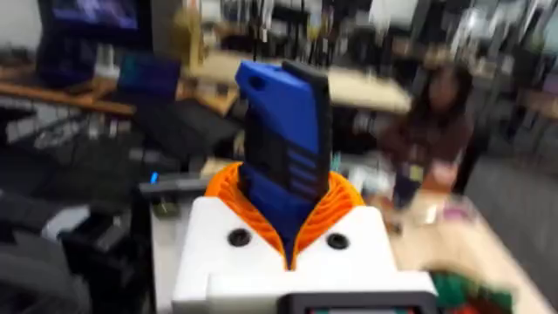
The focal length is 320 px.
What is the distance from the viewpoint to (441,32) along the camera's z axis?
4.646 meters

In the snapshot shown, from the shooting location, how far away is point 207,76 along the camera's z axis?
7.244 feet

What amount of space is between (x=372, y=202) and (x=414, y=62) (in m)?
4.393

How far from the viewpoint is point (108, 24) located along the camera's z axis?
1.843 m

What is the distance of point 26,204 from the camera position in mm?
396

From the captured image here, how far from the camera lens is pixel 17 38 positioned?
2253 millimetres

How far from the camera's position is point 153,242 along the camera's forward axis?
29.0cm

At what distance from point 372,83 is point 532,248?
1.773m

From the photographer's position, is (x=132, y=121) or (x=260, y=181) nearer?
(x=260, y=181)

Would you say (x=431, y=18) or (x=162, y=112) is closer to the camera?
(x=162, y=112)

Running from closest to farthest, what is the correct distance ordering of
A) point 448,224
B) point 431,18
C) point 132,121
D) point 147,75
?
point 448,224 < point 132,121 < point 147,75 < point 431,18

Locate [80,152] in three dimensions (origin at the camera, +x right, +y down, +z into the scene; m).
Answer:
(-1.692, -0.001, 2.667)

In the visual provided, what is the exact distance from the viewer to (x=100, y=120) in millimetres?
3102

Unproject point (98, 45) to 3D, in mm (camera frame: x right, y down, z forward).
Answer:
(-1056, -613, 1830)

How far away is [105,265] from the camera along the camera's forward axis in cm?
34.8

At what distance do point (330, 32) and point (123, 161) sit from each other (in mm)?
3461

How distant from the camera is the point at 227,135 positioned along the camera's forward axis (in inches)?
42.51

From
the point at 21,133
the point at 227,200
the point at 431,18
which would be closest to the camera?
the point at 227,200

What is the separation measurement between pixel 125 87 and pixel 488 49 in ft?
13.627

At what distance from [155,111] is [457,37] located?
15.119 feet

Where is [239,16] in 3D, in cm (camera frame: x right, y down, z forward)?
(-58.7, -184.3, 431.0)

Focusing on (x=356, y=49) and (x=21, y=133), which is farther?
(x=356, y=49)

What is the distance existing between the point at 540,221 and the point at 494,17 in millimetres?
2940
